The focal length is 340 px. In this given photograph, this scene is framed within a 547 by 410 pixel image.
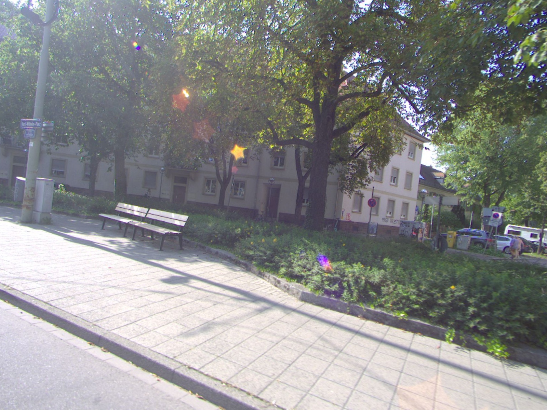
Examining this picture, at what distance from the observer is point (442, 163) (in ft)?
132

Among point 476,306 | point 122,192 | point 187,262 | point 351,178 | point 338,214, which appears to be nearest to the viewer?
point 476,306

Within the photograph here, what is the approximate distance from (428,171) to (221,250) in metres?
51.9

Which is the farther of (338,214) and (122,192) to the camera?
(338,214)

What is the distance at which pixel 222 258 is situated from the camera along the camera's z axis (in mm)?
7489

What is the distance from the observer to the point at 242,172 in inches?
1277

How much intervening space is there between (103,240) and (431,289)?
7.85 meters

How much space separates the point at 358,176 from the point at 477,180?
19.3 m

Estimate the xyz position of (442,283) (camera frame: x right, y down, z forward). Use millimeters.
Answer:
(2266, 1013, 4534)

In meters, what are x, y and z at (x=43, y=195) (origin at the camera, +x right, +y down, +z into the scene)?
(-6.92, -0.28, 10.05)

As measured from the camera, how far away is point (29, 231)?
29.0 feet

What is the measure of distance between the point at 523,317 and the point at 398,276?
1610 millimetres

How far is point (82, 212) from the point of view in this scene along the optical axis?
12.8 m

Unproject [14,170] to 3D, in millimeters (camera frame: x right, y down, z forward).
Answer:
(-25028, -3195, 32141)

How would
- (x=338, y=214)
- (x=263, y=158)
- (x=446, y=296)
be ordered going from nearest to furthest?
(x=446, y=296), (x=338, y=214), (x=263, y=158)

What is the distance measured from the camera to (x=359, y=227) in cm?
2987

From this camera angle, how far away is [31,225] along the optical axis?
9.98 meters

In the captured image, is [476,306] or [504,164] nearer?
[476,306]

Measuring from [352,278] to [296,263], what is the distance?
1100 millimetres

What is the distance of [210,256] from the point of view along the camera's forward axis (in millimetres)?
7873

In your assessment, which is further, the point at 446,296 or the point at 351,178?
the point at 351,178

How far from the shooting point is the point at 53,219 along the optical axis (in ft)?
38.8

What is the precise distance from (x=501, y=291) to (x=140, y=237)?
8.63 meters
